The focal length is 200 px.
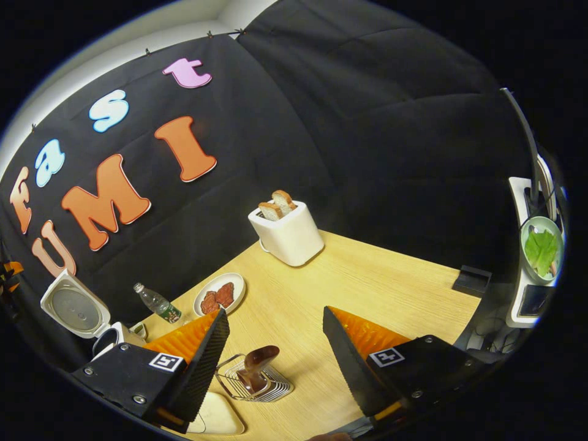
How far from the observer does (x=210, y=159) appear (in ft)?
2.355

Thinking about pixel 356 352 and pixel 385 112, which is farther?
pixel 385 112

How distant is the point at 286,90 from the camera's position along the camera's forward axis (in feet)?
2.533

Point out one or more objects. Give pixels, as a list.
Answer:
- cream dish (215, 419)
- clear plastic bottle (156, 303)
- dark brown wooden spoon (254, 366)

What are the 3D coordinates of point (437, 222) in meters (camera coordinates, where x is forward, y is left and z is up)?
(0.662, -0.598, -0.006)

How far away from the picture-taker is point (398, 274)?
1.157 feet

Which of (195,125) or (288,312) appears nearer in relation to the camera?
(288,312)

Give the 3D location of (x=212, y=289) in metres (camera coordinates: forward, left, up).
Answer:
(0.586, 0.268, -0.264)

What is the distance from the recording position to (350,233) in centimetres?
111.2

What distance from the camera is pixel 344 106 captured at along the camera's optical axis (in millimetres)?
658

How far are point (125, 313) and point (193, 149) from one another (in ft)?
3.049

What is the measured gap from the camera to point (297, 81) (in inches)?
27.41

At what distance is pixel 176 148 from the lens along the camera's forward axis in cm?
63.4

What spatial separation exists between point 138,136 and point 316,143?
0.808m

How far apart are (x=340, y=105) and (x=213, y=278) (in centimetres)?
93.2

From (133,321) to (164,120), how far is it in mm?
1077

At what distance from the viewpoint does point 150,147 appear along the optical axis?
575mm

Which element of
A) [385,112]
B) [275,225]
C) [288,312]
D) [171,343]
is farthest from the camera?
[385,112]
